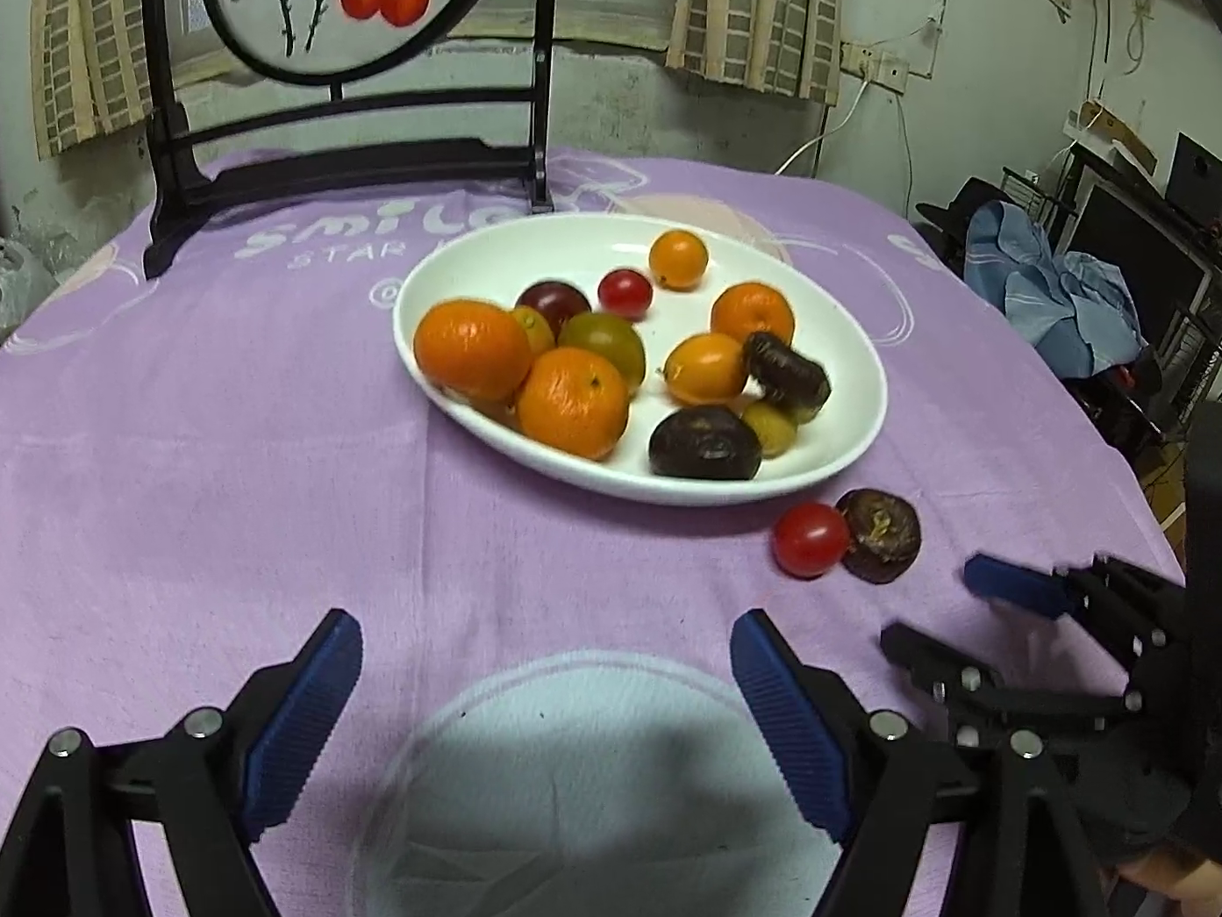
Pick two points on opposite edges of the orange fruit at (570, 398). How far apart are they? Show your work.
Actual span ≈ 4.0 cm
Edges: (525, 382), (627, 419)
Span in pixels = √((627 - 525)² + (419 - 382)²) = 109 px
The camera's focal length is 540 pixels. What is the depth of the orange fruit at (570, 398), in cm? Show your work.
Distance = focal length × actual span / span in pixels = 540 × 4.0 / 109 = 19.8 cm
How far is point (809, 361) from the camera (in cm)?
19.7
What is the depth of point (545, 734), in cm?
15.1
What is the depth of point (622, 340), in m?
0.225
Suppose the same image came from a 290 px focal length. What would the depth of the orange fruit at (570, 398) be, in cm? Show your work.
Distance = focal length × actual span / span in pixels = 290 × 4.0 / 109 = 10.6 cm
